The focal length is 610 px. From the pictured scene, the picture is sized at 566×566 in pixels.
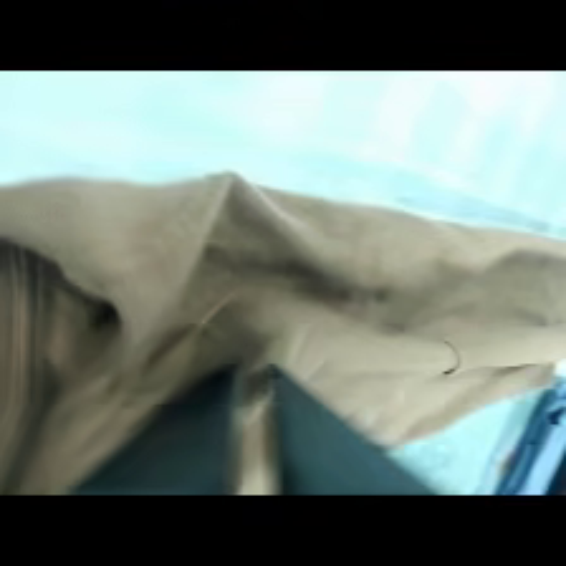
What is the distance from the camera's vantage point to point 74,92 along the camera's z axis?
0.157 metres
